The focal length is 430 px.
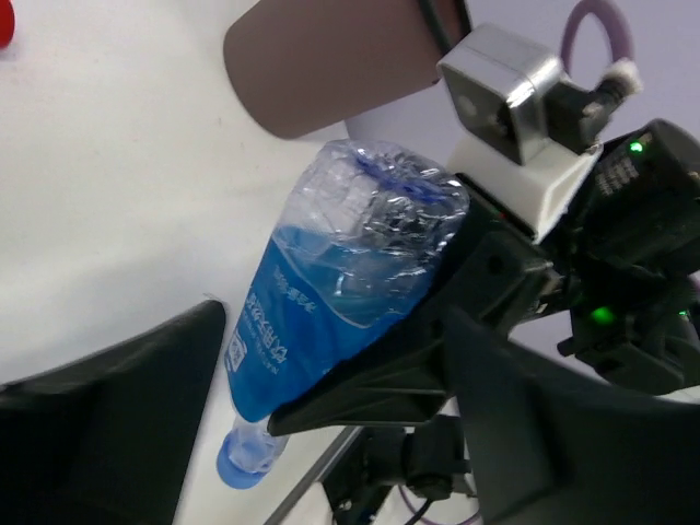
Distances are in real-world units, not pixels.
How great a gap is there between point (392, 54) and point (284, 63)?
0.120 metres

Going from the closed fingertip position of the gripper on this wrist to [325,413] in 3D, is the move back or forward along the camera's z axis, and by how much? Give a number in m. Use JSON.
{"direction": "forward", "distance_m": 0.029}

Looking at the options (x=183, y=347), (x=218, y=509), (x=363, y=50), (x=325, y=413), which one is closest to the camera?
(x=183, y=347)

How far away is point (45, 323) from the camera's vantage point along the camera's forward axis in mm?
292

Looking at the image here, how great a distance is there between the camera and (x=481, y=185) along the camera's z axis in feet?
0.604

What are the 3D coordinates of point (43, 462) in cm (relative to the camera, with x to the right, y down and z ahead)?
(-4.7, 3.0, 6.5)

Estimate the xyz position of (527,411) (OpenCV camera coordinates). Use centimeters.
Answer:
(3.4, 2.8, 8.1)

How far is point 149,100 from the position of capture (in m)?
0.401

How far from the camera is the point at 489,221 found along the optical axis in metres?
0.170

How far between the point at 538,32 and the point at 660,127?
503 mm

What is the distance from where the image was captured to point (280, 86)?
1.581 feet

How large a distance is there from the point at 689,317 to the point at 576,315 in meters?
0.063

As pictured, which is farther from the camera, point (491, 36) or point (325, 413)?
point (325, 413)

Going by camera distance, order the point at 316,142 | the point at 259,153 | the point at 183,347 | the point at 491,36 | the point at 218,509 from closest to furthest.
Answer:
the point at 183,347
the point at 491,36
the point at 218,509
the point at 259,153
the point at 316,142

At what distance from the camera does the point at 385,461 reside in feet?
1.726

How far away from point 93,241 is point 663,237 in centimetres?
37.0

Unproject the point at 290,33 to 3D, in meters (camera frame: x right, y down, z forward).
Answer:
(-0.062, -0.243, 0.445)

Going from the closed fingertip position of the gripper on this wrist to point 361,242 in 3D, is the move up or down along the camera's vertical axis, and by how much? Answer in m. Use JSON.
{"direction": "up", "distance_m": 0.026}

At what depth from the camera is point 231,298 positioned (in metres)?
0.437

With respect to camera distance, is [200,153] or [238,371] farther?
[200,153]

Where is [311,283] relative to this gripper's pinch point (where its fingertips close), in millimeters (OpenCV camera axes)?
(-9, -10, 14)

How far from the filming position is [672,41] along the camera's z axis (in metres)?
0.539

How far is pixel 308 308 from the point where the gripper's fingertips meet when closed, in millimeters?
19

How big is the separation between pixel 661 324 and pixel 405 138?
0.555 meters

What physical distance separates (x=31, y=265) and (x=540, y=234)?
1.051 feet

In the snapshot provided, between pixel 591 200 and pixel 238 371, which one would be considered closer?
pixel 238 371

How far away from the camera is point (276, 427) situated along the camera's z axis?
17.3 cm
